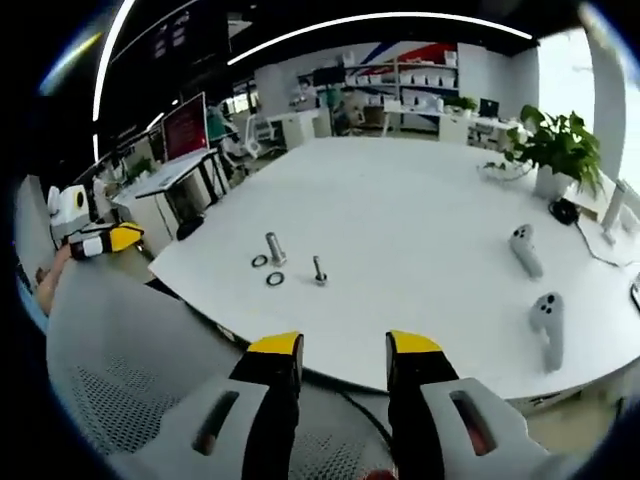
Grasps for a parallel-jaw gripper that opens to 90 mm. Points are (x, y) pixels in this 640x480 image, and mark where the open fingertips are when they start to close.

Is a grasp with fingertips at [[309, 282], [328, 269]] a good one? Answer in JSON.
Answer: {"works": true}

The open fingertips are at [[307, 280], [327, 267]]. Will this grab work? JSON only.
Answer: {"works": true}

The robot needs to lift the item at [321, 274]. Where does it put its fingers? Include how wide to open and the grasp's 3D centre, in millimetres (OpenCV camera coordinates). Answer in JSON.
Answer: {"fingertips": [[309, 281], [328, 270]], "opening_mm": 40, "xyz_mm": [-26, 60, 358]}

